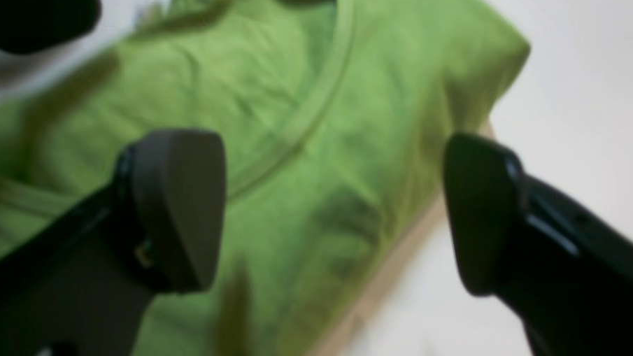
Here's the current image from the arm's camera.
Which sits in front relative to the camera, the point at column 44, row 337 or the point at column 28, row 191?
Answer:
The point at column 44, row 337.
How far is the point at column 607, row 108 from where the picture was taken?
Answer:
21.0cm.
How far into the scene is the point at column 233, row 194, counting from the camera?
Answer:
15.4cm.
Is the point at column 572, row 102 farther from the camera than the point at column 275, row 242, or is it the other way around?
Answer:
The point at column 572, row 102.
Give me the range from the camera to the point at column 575, row 154.
Answer:
20.2cm.
distance the point at column 607, row 108 and the point at column 572, row 102
Answer:
2.0cm.
